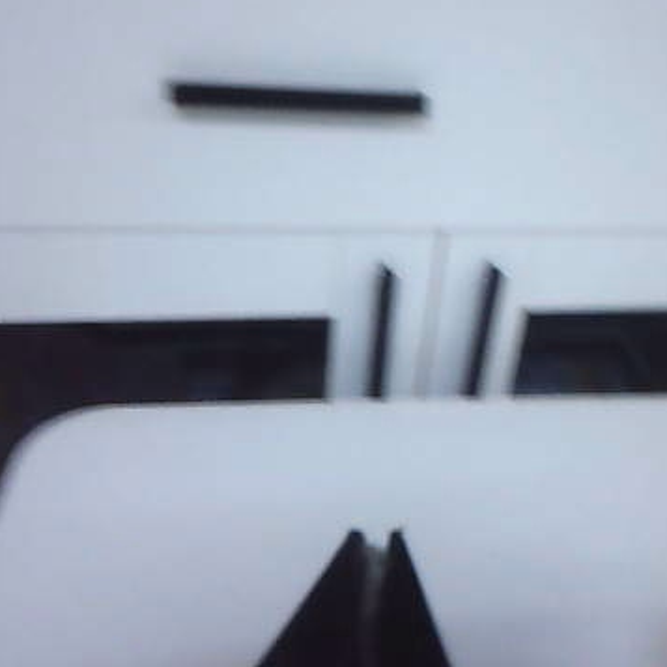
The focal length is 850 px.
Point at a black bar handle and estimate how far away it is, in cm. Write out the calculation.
Pixel: (185, 92)
Opposite edges: (168, 94), (426, 104)
Size in pixels = √((426 - 168)² + (104 - 94)²) = 258 px
Actual size ≈ 14.7 cm
Distance from the camera = focal length · actual size / size in pixels = 850 · 14.7 / 258 = 48.4 cm
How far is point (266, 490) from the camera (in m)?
0.514
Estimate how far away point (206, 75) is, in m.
0.490
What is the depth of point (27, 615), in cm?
42.5
